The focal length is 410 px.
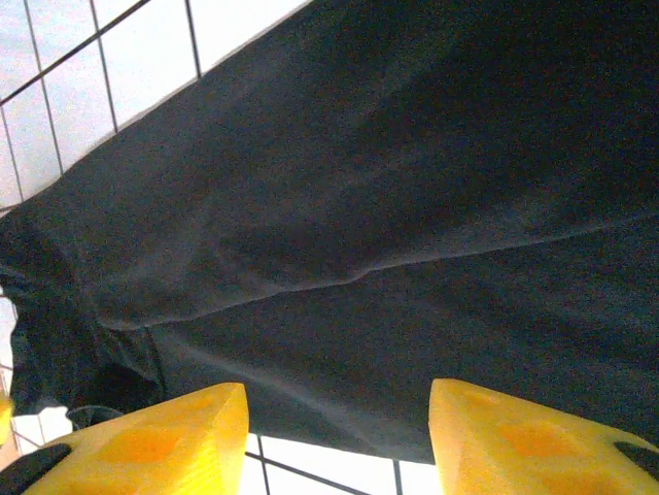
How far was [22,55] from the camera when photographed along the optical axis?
1.175 ft

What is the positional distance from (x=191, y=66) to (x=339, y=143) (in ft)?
0.390

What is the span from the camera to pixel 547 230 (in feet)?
0.474

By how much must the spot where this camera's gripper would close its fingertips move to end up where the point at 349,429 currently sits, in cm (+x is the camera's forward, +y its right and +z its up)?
(12.3, 0.9, -6.0)

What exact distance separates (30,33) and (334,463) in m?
0.415

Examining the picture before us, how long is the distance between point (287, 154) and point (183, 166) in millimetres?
85

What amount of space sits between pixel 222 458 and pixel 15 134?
457mm

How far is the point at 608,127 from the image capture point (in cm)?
13.0

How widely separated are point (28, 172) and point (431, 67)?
41.0cm

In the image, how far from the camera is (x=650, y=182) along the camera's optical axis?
4.96 inches

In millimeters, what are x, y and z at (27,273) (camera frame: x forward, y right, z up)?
(406, -305, -22)

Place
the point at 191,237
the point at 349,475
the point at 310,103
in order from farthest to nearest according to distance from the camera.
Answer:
the point at 191,237
the point at 349,475
the point at 310,103

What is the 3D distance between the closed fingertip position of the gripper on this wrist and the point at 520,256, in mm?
96

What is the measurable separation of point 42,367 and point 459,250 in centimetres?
44.4

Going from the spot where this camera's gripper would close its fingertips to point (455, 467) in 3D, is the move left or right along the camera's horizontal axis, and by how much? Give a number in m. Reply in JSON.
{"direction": "right", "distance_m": 0.022}

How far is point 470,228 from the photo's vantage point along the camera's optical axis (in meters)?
0.159

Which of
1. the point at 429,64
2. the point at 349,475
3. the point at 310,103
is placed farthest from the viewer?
the point at 349,475

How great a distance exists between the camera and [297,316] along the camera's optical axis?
0.218 m

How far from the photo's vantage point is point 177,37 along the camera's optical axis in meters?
0.241

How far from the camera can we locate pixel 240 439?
0.088 m

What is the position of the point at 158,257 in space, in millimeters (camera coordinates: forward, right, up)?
(276, -116, -4)

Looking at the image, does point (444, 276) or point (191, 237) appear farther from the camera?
point (191, 237)

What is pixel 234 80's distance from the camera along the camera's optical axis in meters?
0.217

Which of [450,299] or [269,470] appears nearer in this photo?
[450,299]

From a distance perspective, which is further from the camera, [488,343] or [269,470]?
[269,470]

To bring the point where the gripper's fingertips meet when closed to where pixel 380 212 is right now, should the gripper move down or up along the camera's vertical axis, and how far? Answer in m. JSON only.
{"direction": "up", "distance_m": 0.051}

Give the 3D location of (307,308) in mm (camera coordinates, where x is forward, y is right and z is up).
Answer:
(214, -11, -30)
